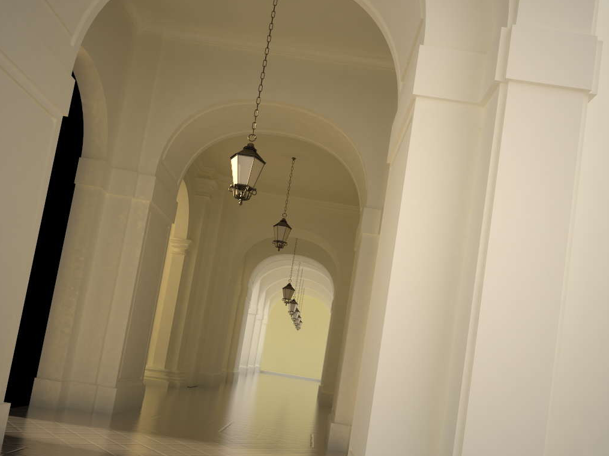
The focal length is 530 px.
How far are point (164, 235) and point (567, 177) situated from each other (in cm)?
762

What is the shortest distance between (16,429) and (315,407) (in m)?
10.3

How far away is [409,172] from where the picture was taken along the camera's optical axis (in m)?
4.31

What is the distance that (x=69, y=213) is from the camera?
336 inches

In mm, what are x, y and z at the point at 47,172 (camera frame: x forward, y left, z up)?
(5774, 2740, 581)

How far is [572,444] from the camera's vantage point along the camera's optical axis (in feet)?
16.6

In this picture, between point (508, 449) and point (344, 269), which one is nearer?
point (508, 449)

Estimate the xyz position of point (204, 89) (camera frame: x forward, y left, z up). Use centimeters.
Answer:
(949, 172, 233)

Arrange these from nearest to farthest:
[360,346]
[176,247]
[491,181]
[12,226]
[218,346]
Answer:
[491,181], [12,226], [360,346], [176,247], [218,346]

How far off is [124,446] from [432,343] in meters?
4.06

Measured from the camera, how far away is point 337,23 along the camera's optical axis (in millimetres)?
8817

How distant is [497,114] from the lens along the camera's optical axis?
403 cm

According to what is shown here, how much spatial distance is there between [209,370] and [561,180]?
14.4m

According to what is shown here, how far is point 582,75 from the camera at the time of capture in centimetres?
402

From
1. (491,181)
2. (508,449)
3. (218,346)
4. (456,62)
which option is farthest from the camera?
(218,346)

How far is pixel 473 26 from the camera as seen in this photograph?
4.61 metres

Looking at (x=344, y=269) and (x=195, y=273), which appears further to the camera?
(x=344, y=269)

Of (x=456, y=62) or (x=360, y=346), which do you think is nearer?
(x=456, y=62)

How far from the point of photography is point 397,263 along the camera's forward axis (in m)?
4.13

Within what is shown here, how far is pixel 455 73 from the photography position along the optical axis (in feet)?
14.7

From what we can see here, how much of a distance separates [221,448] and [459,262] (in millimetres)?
4358

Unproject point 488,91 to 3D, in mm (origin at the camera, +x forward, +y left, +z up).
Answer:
(4228, -1402, 1022)

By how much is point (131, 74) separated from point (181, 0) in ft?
4.88
